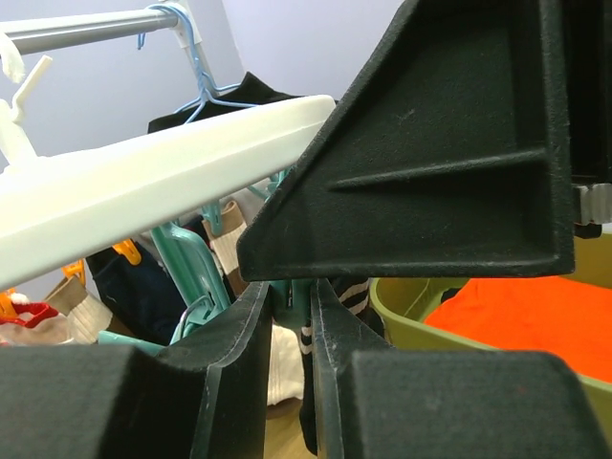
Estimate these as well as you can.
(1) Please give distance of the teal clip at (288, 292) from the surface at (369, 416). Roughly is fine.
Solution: My estimate is 4 inches.
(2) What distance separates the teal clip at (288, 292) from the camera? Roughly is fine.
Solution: Depth: 5 inches.
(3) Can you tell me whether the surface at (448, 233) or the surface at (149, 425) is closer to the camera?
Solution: I'd say the surface at (149, 425).
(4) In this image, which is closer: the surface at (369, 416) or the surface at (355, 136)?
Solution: The surface at (369, 416) is closest.
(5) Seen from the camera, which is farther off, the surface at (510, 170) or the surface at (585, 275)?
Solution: The surface at (585, 275) sits farther back.
